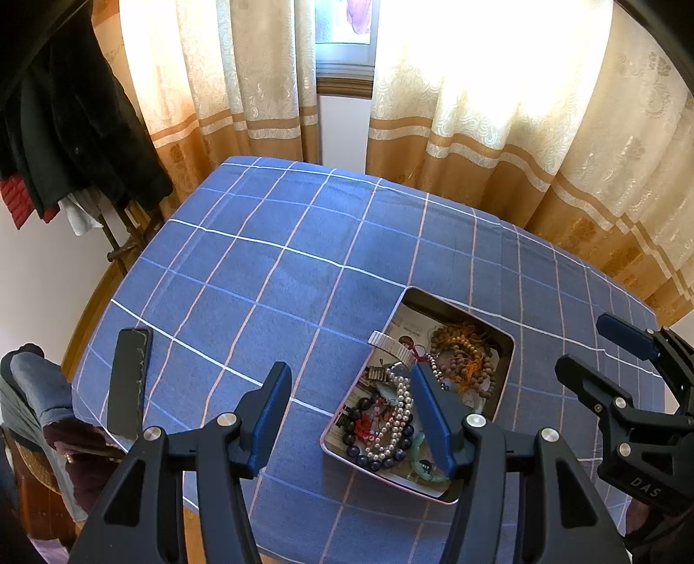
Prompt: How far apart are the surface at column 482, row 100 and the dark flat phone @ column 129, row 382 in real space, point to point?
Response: approx. 89.6cm

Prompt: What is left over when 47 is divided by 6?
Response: The remainder is 5.

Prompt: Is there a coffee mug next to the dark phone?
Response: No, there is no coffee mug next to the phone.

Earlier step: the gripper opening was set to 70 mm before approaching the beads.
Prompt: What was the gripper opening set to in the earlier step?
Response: The gripper opening was set to 70 mm.

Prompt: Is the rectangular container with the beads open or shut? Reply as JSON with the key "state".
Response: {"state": "open"}

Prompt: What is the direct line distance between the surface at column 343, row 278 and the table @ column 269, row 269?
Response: approx. 10.3cm

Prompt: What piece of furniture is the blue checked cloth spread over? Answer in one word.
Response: Table

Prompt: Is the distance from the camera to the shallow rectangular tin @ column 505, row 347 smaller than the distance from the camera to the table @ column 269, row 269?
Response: yes

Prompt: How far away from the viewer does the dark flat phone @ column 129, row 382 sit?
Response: approx. 25.8cm

